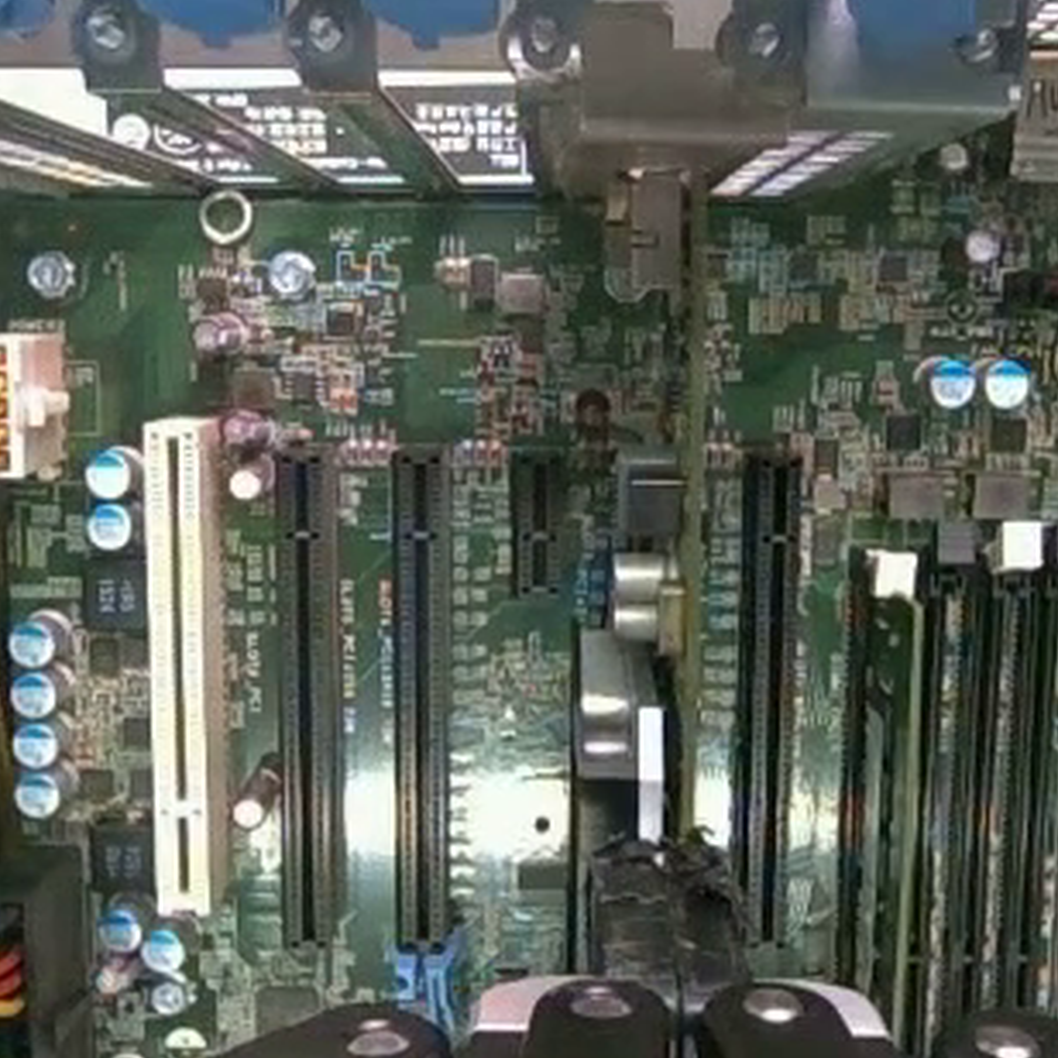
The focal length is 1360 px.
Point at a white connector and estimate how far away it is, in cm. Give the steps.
Position in the image: (29, 352)
Edge pixels: (6, 334), (6, 479)
Size in the image = 479 − 334 = 145 px
Physical size ≈ 2.3 cm
Distance = focal length × physical size / size in the image = 1360 × 2.3 / 145 = 21.6 cm
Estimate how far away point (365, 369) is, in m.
0.237
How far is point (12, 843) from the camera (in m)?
0.244
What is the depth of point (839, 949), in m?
0.248
